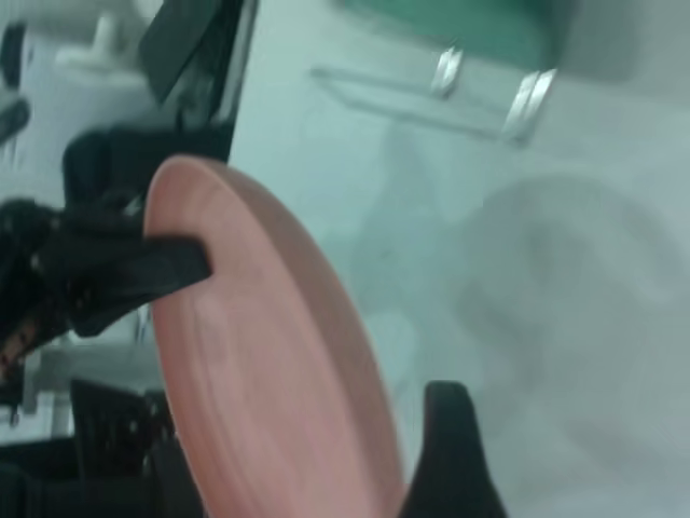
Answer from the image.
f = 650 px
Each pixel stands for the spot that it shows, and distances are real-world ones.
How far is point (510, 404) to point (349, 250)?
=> 8.3 inches
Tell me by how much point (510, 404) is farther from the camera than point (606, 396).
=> 2.2 inches
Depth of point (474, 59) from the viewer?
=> 15.5 inches
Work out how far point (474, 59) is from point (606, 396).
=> 8.2 inches
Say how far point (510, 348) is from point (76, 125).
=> 62.0 inches
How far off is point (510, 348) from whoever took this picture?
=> 14.0 inches
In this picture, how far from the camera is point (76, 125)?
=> 66.0 inches
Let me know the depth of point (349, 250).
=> 20.7 inches
